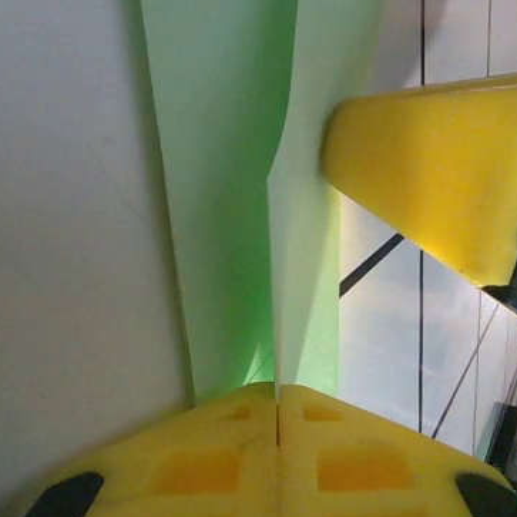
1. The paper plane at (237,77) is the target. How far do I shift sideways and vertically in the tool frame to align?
left: 0.6 cm, then up: 5.0 cm
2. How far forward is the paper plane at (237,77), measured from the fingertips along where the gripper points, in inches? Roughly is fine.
around 1 inch
